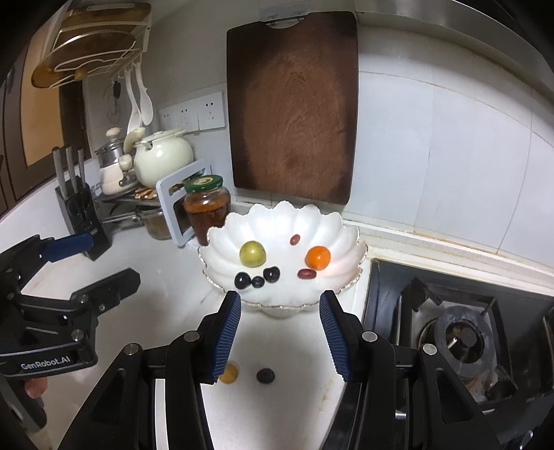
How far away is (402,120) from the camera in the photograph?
0.959ft

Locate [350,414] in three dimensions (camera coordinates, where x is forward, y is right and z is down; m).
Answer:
(0.172, 0.081, 0.202)

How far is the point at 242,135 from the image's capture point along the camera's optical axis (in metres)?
0.409

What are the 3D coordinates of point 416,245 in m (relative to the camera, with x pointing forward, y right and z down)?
(0.393, 0.293, 0.016)

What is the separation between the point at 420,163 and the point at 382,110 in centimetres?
12.0

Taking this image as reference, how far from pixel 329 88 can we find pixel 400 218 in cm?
29.0

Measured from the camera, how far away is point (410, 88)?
250mm

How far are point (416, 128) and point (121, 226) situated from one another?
2.785ft

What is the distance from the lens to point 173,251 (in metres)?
0.456

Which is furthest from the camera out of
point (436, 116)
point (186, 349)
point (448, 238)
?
point (448, 238)

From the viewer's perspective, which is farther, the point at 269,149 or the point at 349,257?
the point at 269,149

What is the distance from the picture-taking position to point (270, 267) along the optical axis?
354 millimetres

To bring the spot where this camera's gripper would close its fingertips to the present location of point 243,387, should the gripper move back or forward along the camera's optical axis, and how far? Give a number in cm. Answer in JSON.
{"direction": "forward", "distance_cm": 8.6}

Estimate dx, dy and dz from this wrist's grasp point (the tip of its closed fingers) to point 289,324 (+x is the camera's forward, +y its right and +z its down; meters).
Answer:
(0.167, 0.012, 0.090)

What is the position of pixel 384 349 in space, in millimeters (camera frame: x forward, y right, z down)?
(66, 39, 42)

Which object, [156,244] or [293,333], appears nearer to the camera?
[293,333]

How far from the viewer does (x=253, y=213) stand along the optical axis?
454 millimetres

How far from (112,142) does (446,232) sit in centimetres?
86.5

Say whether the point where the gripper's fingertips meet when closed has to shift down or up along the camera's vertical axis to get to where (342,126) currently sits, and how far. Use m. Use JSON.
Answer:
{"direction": "up", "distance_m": 0.229}

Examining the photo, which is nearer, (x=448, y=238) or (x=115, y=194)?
(x=448, y=238)

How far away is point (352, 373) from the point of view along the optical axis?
61mm

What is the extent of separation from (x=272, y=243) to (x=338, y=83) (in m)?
0.338

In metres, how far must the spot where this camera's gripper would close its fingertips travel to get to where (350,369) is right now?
0.072

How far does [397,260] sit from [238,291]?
31.9 cm

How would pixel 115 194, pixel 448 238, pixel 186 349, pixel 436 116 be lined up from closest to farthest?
1. pixel 186 349
2. pixel 436 116
3. pixel 448 238
4. pixel 115 194

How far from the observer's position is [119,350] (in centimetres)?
23.6

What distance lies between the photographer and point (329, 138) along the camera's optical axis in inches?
13.55
